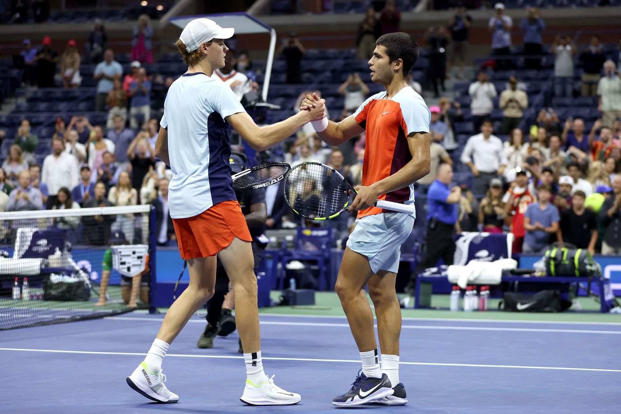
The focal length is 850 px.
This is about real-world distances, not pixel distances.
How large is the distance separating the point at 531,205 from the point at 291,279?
13.1ft

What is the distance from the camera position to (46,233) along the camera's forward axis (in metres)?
11.5

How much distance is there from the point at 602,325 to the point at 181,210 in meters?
6.33

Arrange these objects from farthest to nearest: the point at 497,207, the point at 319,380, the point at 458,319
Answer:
the point at 497,207 → the point at 458,319 → the point at 319,380

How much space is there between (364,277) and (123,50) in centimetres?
2476

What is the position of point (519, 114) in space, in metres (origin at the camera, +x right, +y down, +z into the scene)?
(4.40, -1.94, 17.80)

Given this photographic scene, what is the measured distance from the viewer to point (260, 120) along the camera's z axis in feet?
32.6

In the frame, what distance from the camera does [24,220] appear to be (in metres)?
12.2

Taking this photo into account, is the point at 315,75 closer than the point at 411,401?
No

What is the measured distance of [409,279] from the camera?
44.1 feet

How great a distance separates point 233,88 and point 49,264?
4066 mm

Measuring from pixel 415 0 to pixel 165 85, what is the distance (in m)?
9.38

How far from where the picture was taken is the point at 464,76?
22.0m

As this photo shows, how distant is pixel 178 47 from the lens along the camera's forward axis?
208 inches

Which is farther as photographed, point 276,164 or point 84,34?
point 84,34

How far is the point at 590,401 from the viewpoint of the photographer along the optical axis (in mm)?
5191

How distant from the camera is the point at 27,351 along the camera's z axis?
7395 millimetres

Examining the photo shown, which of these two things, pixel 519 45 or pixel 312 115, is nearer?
pixel 312 115

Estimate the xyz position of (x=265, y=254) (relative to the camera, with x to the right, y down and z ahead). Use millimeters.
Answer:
(-649, 688, 12156)

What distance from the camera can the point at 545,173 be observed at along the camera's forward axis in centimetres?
1398

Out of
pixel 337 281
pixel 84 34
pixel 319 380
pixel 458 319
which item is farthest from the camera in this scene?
pixel 84 34

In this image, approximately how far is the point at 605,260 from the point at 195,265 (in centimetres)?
923

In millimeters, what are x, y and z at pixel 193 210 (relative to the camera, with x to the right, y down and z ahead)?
(-695, 19, 5012)
